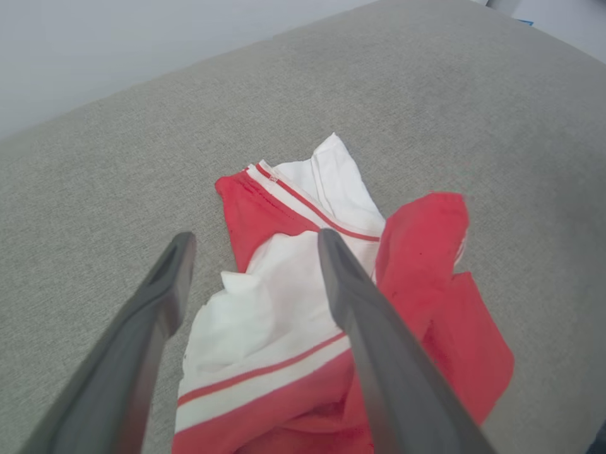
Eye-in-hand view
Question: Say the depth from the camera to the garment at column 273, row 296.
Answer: About 17.8 centimeters from the camera.

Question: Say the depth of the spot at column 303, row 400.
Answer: About 14.8 centimeters from the camera.

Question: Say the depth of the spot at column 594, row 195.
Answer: About 30.0 centimeters from the camera.

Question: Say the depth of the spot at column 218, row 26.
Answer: About 50.2 centimeters from the camera.

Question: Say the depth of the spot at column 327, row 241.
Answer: About 9.7 centimeters from the camera.

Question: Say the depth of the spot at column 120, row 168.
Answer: About 25.9 centimeters from the camera.

